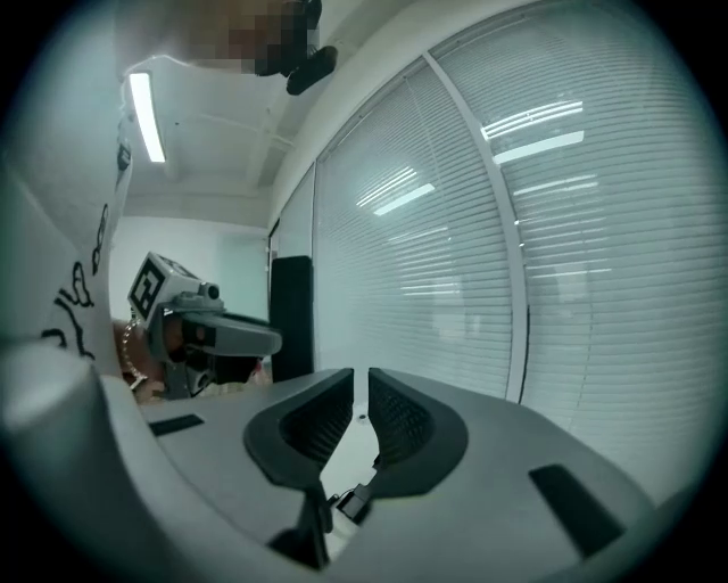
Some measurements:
Q1. Report the depth value at the spot at pixel 395,195. (Unit: inches)
A1. The camera sees the spot at pixel 395,195 at a depth of 24.4 in.

Q2. what is distance of the spot at pixel 452,267 to the camera
(Unit: inches)
A2. The distance from the camera to the spot at pixel 452,267 is 18.0 in.

Q3. Is the spot at pixel 520,251 less than 9 in from the camera? True or false?
A3. false

Q4. How far away does the spot at pixel 261,181 sit from the point where this was shot? (Unit: inches)
A4. The range from the camera to the spot at pixel 261,181 is 103.2 in.

Q5. Tell me if the spot at pixel 305,178 is farther away than the spot at pixel 410,367. True or false?
A5. true

Q6. is the camera less than 23 in away from the spot at pixel 507,191
True or false?
A6. true

